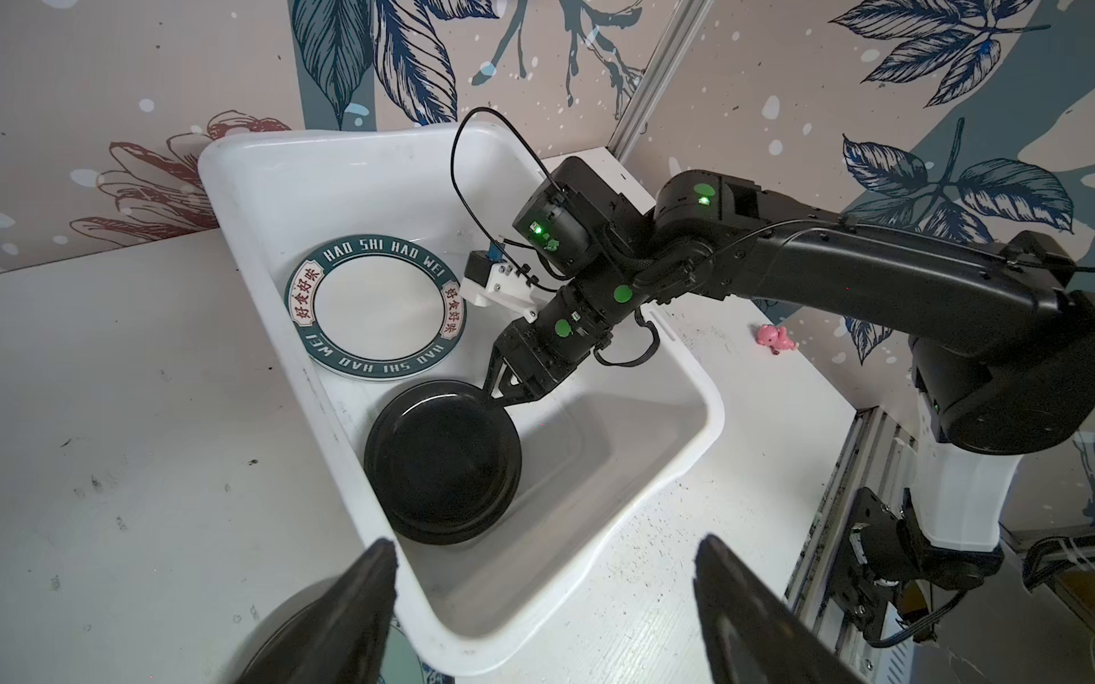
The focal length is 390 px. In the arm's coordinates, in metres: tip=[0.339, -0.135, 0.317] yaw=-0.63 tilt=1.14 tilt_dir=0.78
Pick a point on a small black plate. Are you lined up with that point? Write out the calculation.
Small black plate: pixel (442, 447)
Where the gripper would land if lowered straight down: (421, 621)
Gap right in the image ≈ -0.004 m
Gap up in the image ≈ 0.134 m
Image right, in the arm's axes = (cos(yaw), sin(yaw)) = (cos(-0.63), sin(-0.63)) = (0.808, -0.589)
Image up, in the arm's axes = (-sin(yaw), cos(yaw)) = (0.589, 0.808)
Move = gap right × image right + gap up × image up = -0.004 × (0.808, -0.589) + 0.134 × (0.589, 0.808) = (0.076, 0.111) m
Goal = tip + move = (0.339, -0.135) + (0.076, 0.111) = (0.415, -0.024) m
Length of the move = √(0.076² + 0.111²) = 0.135 m
Lined up (within 0.02 m)? 0.135 ≥ 0.02, so no
